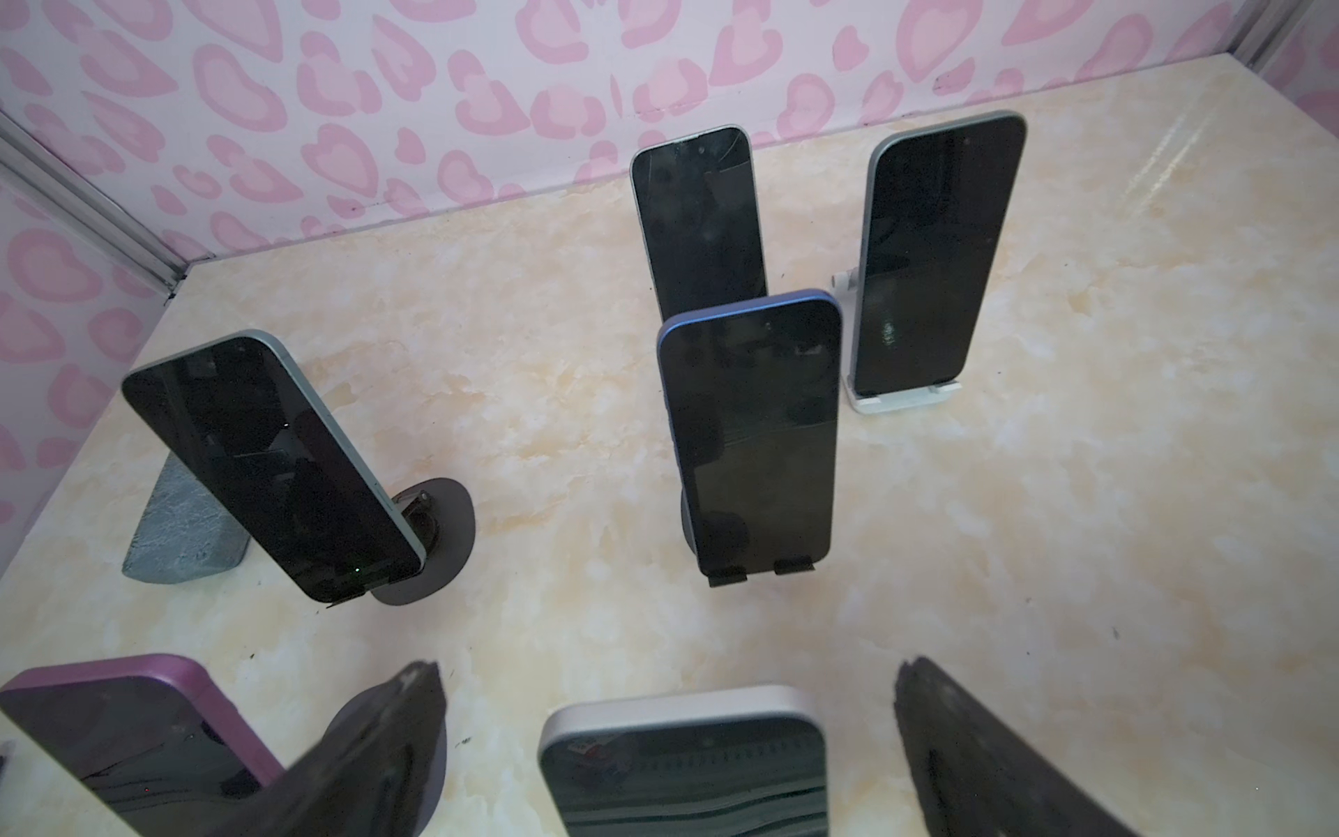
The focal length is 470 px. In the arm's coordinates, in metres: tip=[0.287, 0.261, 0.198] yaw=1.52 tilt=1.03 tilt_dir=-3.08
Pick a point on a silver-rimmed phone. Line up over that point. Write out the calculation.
Silver-rimmed phone: at (681, 768)
Where the gripper would land: (682, 696)
Gap right in the image ≈ -0.002 m
Gap up in the image ≈ -0.014 m
Image right, in the arm's axes = (cos(yaw), sin(yaw)) = (cos(1.52), sin(1.52)) = (0.051, 0.999)
Image up, in the arm's axes = (-sin(yaw), cos(yaw)) = (-0.999, 0.051)
Move = gap right × image right + gap up × image up = -0.002 × (0.051, 0.999) + (-0.014) × (-0.999, 0.051) = (0.014, -0.003) m
Target = tip + move = (0.287, 0.261) + (0.014, -0.003) = (0.301, 0.258) m
Length of the move = √(0.014² + (-0.003)²) = 0.014 m
Lined up before moving (within 0.02 m)? 0.014 < 0.02, so yes
